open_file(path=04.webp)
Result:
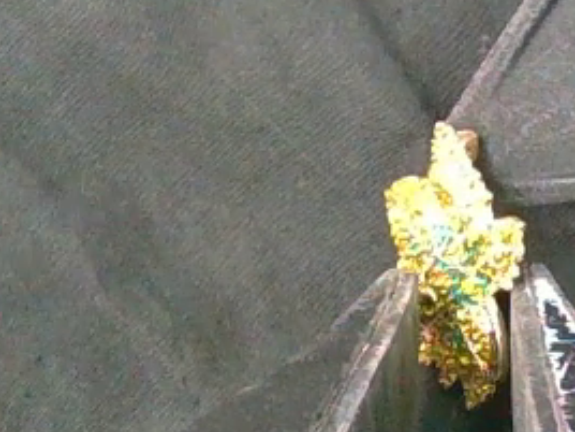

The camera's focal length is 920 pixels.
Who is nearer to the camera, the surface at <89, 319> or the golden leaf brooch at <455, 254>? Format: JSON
{"answer": "golden leaf brooch at <455, 254>"}

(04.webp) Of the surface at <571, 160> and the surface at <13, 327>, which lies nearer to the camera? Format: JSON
{"answer": "surface at <571, 160>"}

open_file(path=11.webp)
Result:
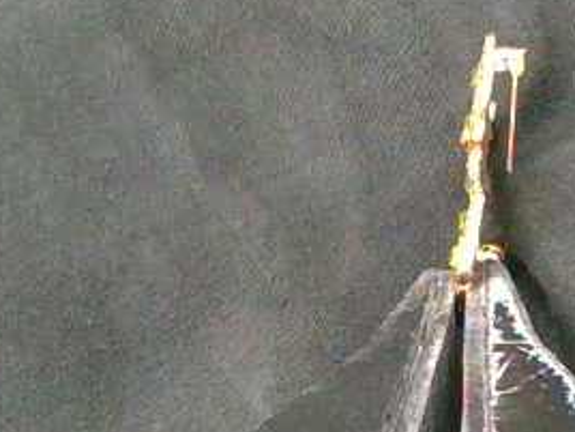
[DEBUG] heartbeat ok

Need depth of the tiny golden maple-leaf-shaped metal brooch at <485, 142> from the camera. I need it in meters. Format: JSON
{"answer_m": 0.151}

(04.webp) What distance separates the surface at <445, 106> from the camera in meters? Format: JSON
{"answer_m": 0.167}

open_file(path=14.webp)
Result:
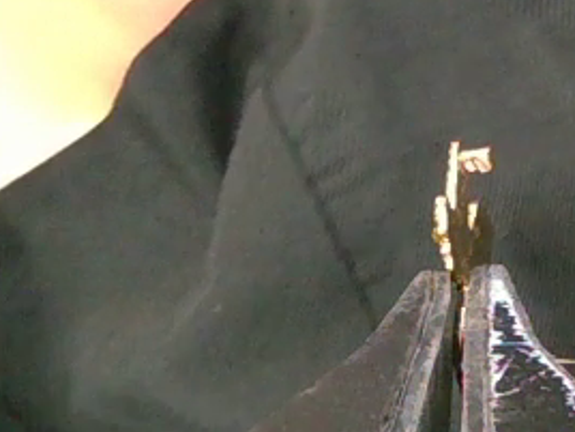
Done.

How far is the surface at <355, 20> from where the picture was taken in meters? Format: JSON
{"answer_m": 0.200}

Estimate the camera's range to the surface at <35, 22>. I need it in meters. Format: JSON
{"answer_m": 0.205}

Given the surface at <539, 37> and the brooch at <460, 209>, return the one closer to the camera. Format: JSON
{"answer": "brooch at <460, 209>"}

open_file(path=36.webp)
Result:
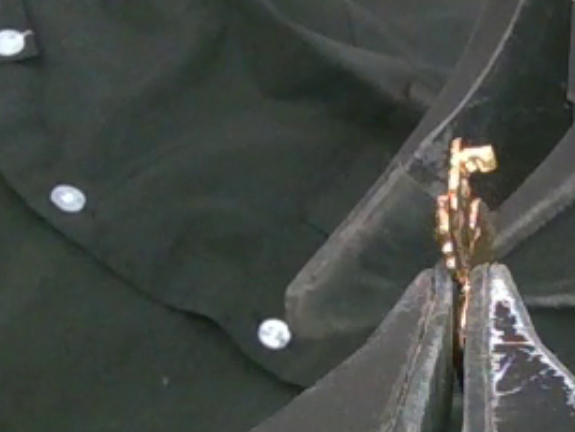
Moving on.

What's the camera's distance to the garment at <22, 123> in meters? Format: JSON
{"answer_m": 0.373}

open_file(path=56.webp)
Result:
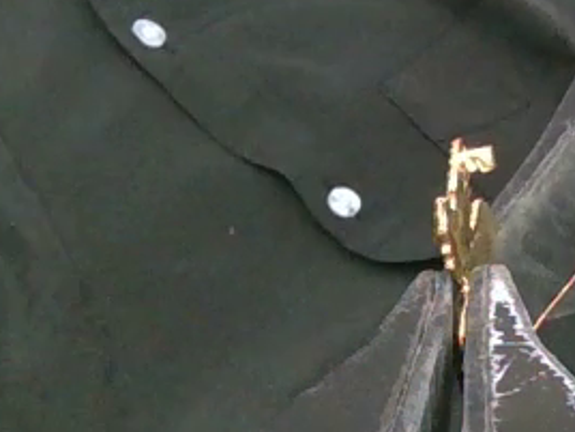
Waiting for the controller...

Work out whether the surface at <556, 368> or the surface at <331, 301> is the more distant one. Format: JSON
{"answer": "surface at <331, 301>"}

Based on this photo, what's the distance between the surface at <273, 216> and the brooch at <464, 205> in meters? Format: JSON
{"answer_m": 0.177}

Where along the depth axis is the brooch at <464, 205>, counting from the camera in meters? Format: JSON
{"answer_m": 0.144}

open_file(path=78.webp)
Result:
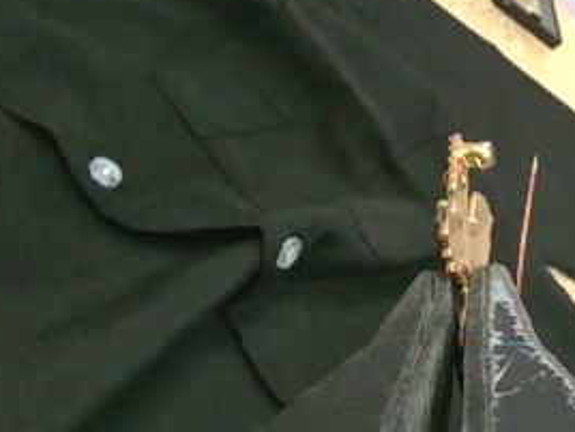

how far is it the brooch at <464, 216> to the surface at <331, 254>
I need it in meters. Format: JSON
{"answer_m": 0.222}

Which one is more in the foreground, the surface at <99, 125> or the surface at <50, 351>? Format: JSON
{"answer": "surface at <50, 351>"}

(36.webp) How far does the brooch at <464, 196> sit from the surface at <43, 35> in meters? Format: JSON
{"answer_m": 0.293}

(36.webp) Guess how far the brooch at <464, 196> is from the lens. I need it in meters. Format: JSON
{"answer_m": 0.149}

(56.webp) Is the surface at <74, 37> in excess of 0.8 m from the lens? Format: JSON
{"answer": false}

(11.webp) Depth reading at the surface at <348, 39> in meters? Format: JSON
{"answer_m": 0.166}

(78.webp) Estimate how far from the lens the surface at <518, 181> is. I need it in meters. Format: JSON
{"answer_m": 0.530}

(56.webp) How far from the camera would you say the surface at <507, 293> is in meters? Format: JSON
{"answer_m": 0.125}

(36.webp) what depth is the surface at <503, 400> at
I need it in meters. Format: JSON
{"answer_m": 0.089}

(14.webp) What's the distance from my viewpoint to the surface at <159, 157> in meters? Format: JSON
{"answer_m": 0.225}

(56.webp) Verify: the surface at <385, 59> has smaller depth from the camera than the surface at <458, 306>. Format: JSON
{"answer": false}

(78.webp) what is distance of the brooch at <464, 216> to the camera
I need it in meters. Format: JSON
{"answer_m": 0.144}

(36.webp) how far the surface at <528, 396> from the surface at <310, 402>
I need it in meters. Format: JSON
{"answer_m": 0.022}

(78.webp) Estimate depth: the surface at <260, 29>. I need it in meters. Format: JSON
{"answer_m": 0.418}

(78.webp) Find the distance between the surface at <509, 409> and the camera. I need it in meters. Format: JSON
{"answer_m": 0.087}

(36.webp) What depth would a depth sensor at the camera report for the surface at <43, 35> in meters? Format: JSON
{"answer_m": 0.404}

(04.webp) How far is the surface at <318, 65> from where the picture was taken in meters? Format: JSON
{"answer_m": 0.175}

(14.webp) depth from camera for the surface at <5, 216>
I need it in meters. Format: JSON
{"answer_m": 0.236}

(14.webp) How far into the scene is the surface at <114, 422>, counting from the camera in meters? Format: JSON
{"answer_m": 0.212}

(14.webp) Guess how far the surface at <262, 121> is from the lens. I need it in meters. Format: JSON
{"answer_m": 0.198}

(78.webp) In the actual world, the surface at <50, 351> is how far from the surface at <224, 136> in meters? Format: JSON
{"answer_m": 0.138}

